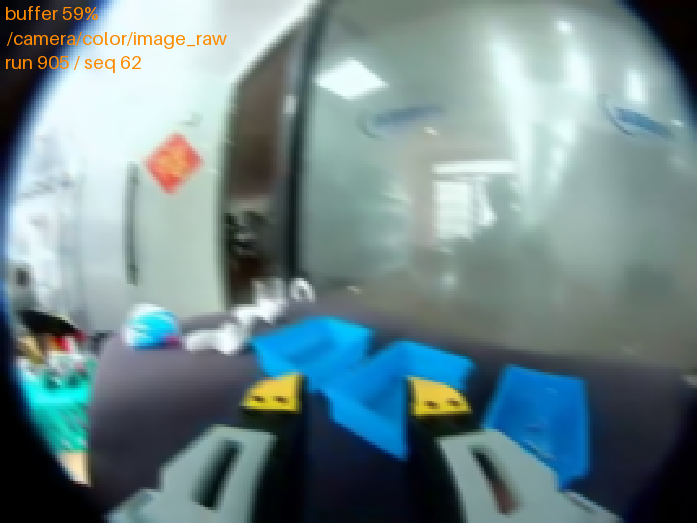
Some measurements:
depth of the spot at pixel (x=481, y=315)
About 0.444 m.

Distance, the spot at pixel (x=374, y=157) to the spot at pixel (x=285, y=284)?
Looks like 0.525 m.

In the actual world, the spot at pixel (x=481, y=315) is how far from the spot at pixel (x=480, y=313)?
0.006 m or so.

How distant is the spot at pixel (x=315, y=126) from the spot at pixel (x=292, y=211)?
Around 0.315 m.

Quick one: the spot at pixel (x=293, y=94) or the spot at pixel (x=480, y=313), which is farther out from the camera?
My answer is the spot at pixel (x=293, y=94).

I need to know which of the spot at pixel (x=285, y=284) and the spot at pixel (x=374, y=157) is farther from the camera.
The spot at pixel (x=285, y=284) is further.

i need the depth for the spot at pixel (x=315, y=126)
It's about 0.682 m away.

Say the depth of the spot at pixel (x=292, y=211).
0.758 m or so.

